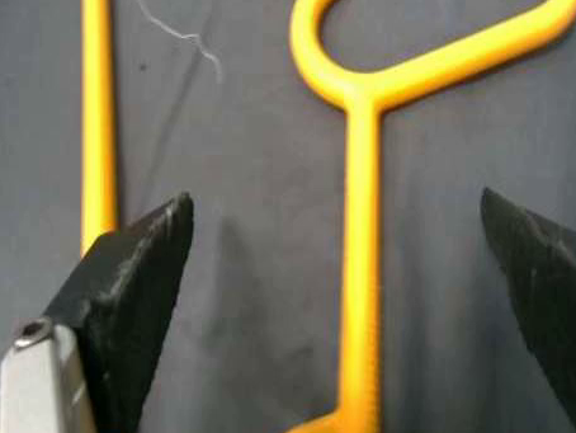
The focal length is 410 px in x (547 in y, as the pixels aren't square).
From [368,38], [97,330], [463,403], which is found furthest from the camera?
[368,38]

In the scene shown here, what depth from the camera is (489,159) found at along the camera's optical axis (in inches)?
5.65

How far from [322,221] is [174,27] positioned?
0.097m

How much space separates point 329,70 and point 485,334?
0.089 meters

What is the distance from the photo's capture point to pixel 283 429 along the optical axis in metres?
0.131

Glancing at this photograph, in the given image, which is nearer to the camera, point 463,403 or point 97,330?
point 97,330

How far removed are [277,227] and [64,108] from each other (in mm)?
103

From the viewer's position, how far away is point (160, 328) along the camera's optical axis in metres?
0.108

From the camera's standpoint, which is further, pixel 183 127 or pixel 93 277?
pixel 183 127

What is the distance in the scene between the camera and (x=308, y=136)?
0.158 metres

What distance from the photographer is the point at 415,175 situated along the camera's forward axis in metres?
0.145

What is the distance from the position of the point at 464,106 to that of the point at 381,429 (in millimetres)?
91

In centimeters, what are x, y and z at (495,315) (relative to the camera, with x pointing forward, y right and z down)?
(12.9, 6.6, 2.4)

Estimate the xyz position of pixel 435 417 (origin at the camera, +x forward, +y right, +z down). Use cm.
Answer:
(12.2, 4.5, 4.5)

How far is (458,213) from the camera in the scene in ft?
0.457

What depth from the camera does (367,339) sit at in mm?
128

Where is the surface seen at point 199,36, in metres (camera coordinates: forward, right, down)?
(0.180, -0.038, -0.059)

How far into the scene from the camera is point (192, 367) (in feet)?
0.464

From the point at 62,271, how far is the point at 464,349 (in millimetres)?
145

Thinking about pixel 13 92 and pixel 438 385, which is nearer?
pixel 438 385

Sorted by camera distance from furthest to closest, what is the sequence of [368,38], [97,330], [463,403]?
[368,38], [463,403], [97,330]

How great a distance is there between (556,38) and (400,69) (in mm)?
62

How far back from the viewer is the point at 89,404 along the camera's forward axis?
3.27 inches
